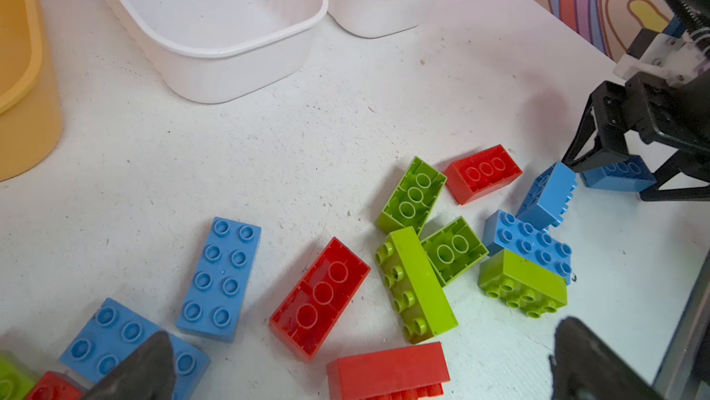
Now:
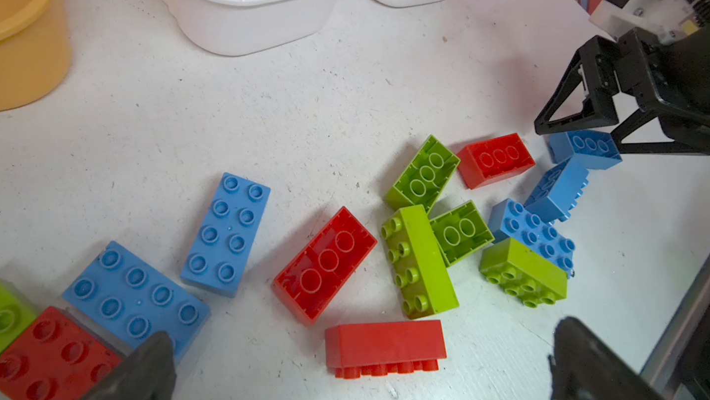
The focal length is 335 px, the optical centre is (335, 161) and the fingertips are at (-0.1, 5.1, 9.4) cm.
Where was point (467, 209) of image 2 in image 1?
[458, 225]
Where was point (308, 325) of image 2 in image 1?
[307, 362]
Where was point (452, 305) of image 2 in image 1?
[451, 325]
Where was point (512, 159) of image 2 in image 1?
[499, 170]
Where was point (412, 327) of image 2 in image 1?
[413, 351]
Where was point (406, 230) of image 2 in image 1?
[398, 253]
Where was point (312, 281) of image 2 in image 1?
[308, 316]
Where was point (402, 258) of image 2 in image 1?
[397, 283]
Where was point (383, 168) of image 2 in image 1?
[372, 193]
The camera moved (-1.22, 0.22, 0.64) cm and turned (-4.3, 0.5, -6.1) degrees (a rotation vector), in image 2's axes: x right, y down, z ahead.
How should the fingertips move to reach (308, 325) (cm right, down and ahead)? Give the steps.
Match in image 1: (307, 362)
Lens distortion: small, but non-square pixels can throw off triangulation
Depth by eye: about 19.4 cm
Right of the camera: about -1.6 cm
Down from the camera: about 8.9 cm
From the fingertips = (right, down, depth) - fingertips = (-1.6, 8.9, 19.4) - (-0.1, 5.1, 9.4) = (-1.5, 3.8, 10.0) cm
Would closing now pinch that exact spot? no
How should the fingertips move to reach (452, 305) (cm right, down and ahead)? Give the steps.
Match in image 1: (451, 325)
Lens distortion: small, but non-square pixels can throw off triangulation
Depth by eye: about 20.5 cm
Right of the camera: about 7.2 cm
Down from the camera: about 8.3 cm
From the fingertips = (right, down, depth) - fingertips = (7.2, 8.3, 20.5) - (-0.1, 5.1, 9.4) = (7.3, 3.2, 11.1) cm
Would closing now pinch that exact spot? no
